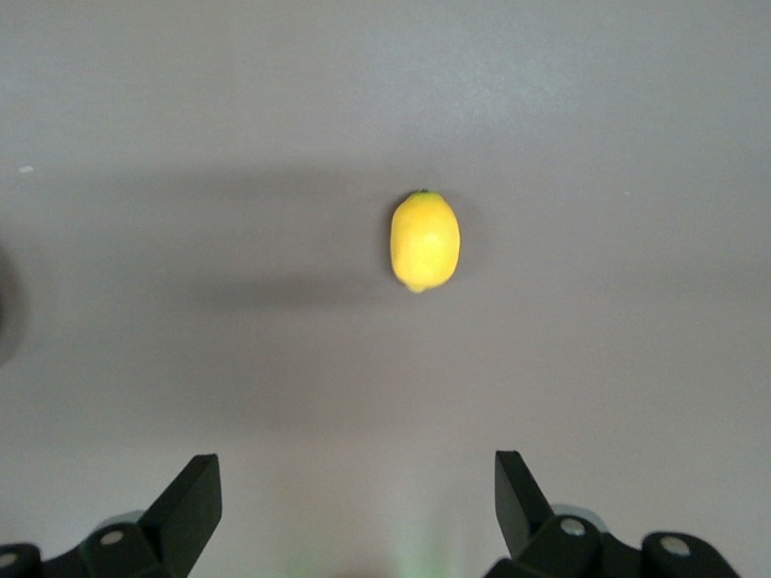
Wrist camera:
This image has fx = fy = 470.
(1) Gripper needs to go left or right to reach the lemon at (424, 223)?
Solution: right
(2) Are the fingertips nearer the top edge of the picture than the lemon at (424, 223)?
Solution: no
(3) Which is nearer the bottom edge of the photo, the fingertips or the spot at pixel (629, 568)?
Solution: the spot at pixel (629, 568)
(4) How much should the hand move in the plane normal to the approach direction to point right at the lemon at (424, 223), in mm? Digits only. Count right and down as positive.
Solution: 43, -89
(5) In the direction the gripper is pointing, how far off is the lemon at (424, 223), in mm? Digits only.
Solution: 237
